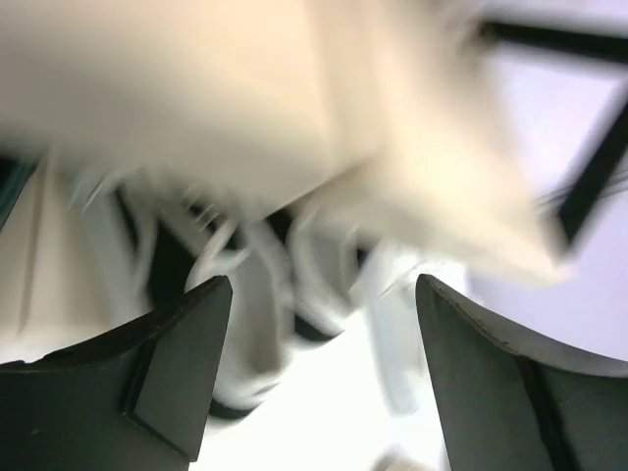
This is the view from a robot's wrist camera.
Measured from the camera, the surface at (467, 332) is 3.8 inches away.
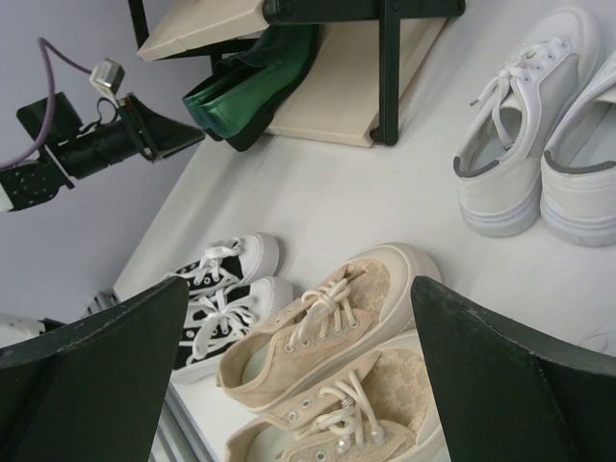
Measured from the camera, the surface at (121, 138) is 22.3 inches away.
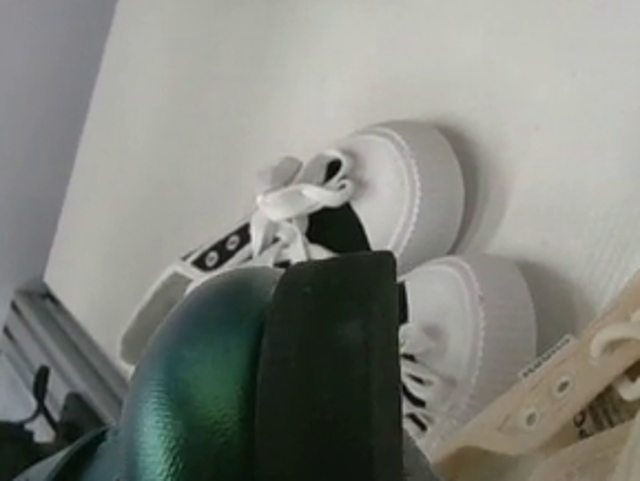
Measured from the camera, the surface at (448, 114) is 18.3 inches away.
